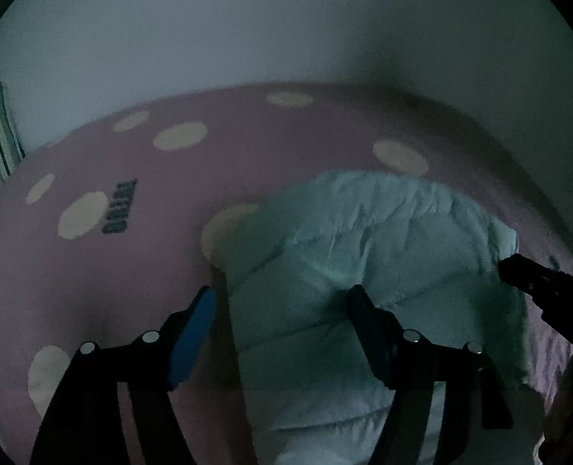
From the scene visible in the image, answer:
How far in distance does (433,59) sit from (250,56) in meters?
0.62

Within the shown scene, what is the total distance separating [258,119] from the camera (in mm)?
419

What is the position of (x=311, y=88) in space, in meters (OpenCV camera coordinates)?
(0.071, -0.398, 0.557)

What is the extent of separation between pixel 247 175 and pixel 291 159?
72mm

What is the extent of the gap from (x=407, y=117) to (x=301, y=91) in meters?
0.29

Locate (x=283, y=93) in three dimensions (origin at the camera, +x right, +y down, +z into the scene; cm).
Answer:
(-0.6, -35.1, 51.7)

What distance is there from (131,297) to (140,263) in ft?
0.13

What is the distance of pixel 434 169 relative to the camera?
35.5 centimetres

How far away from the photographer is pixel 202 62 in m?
0.47

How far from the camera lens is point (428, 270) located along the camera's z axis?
13.4 cm

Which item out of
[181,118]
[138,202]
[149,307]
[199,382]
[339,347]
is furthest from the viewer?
[181,118]

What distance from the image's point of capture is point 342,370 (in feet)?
0.31

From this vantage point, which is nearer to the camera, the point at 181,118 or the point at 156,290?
the point at 156,290

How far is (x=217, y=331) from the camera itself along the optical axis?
0.18 meters

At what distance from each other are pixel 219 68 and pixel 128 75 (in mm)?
269

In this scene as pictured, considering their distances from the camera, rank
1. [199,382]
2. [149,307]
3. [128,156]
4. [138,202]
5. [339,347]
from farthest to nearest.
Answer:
[128,156] > [138,202] > [149,307] > [199,382] > [339,347]

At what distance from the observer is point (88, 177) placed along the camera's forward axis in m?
0.31

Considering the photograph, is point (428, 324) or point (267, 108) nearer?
point (428, 324)

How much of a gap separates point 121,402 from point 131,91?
716mm

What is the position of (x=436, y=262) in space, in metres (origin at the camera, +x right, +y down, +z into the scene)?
(0.103, 0.020, 0.137)

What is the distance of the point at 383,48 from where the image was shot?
1.662 ft

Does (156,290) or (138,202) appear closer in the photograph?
(156,290)

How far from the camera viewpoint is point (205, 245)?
0.766 feet
